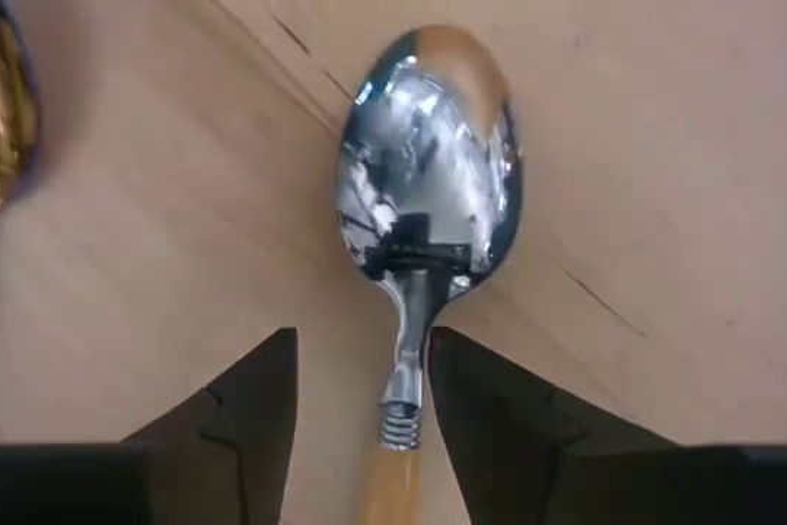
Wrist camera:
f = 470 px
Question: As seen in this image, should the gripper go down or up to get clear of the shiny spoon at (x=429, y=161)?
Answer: down

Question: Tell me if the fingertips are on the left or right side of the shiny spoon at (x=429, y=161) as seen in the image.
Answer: left

